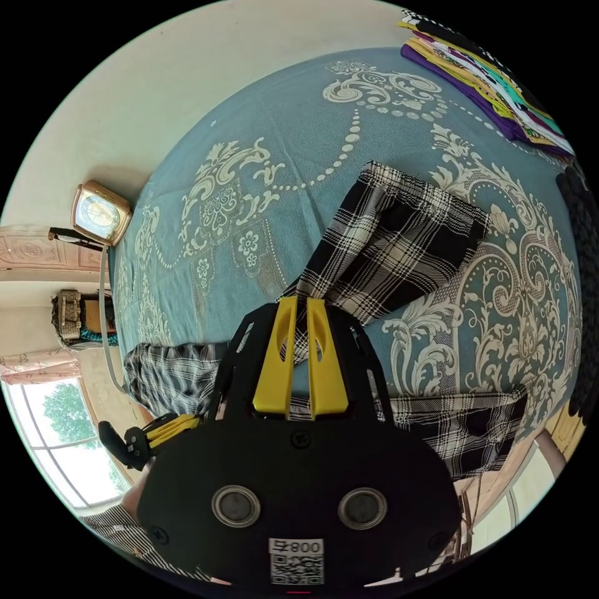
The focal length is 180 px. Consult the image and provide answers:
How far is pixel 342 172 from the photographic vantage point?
17.9cm

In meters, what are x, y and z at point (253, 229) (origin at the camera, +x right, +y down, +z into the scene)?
(-0.070, -0.105, 0.229)

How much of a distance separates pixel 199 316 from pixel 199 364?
0.090 meters

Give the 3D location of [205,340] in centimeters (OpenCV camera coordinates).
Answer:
(-16.9, 6.3, 27.6)

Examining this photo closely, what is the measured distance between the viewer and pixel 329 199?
0.613ft

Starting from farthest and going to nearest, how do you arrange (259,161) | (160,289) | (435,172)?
(160,289)
(259,161)
(435,172)

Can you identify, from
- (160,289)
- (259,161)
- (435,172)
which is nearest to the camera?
(435,172)

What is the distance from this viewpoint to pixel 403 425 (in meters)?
0.147

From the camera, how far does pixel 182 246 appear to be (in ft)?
1.002

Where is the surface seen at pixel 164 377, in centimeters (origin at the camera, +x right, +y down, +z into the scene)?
(-35.5, 18.9, 34.5)

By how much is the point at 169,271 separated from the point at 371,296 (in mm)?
412

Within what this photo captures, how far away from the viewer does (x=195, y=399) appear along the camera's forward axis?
288 mm

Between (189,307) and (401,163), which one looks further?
(189,307)

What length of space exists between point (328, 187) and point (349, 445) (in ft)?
0.772

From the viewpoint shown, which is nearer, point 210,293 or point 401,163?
point 401,163

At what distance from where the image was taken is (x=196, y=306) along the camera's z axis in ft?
0.934

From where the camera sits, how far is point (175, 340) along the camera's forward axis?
0.325m

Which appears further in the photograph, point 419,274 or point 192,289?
point 192,289

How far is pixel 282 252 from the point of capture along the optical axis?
0.693 ft

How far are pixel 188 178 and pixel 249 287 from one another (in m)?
0.354

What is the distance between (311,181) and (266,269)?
0.131 meters

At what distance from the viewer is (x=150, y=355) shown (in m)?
0.369

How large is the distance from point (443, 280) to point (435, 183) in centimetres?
11.4
